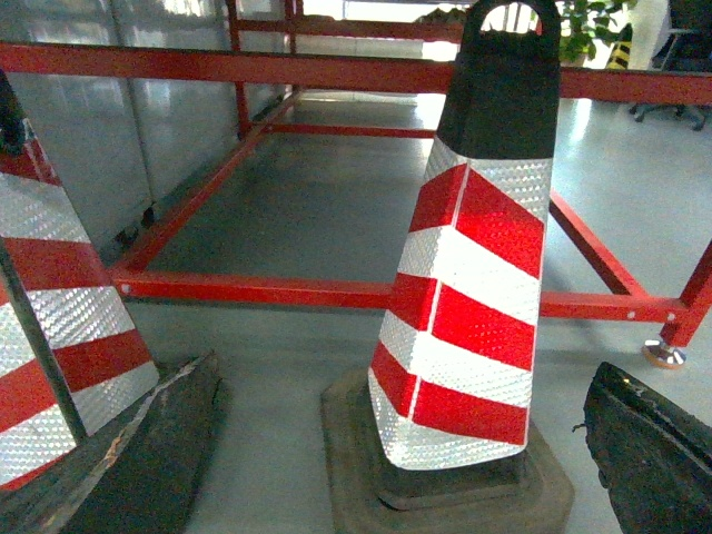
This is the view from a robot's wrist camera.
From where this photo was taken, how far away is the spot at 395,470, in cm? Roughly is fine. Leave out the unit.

62

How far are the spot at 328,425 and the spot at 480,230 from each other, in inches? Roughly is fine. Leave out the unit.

17

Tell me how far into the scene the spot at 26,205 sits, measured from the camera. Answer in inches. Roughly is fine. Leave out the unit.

19

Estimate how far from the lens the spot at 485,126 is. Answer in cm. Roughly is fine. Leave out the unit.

45

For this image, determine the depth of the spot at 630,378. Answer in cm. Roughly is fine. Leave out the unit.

9

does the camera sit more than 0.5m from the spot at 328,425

Yes.

